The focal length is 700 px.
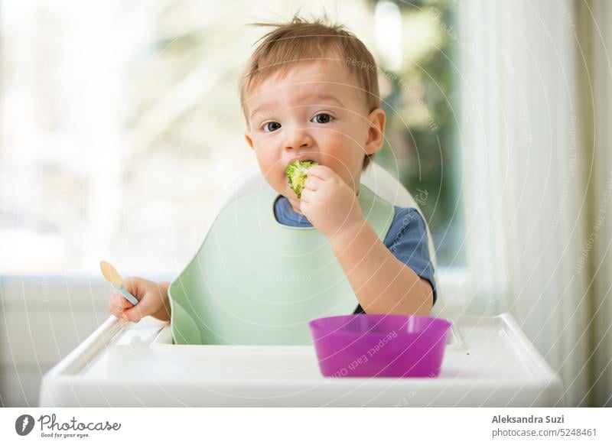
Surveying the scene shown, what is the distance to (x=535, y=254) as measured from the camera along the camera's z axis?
1.27 meters

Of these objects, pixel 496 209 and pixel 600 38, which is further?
pixel 496 209

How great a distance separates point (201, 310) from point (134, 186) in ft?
1.09

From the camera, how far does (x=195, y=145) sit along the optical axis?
1.20 m

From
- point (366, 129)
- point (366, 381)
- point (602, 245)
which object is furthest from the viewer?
point (602, 245)

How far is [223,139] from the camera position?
1.12m

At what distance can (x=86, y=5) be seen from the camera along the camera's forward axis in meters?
1.25

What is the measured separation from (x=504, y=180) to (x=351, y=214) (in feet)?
1.73

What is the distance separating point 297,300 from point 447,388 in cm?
34

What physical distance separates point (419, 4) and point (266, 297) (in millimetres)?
492

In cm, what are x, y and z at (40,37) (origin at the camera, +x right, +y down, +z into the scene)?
(-43, -30, 113)

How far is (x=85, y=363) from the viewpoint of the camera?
70 cm

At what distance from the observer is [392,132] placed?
1.05 metres

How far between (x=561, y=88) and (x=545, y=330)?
1.44 ft

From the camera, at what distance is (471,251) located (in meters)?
1.29

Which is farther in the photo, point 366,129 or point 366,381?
point 366,129

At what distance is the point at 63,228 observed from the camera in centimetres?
126

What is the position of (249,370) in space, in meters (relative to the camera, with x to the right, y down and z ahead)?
(-0.06, 0.14, 0.68)

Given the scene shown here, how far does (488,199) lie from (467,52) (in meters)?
0.27

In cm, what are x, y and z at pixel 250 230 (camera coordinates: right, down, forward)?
(-8, 1, 101)

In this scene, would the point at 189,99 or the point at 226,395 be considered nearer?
the point at 226,395

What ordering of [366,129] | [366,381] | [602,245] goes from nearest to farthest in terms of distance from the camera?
[366,381]
[366,129]
[602,245]

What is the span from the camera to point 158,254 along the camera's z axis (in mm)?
1204
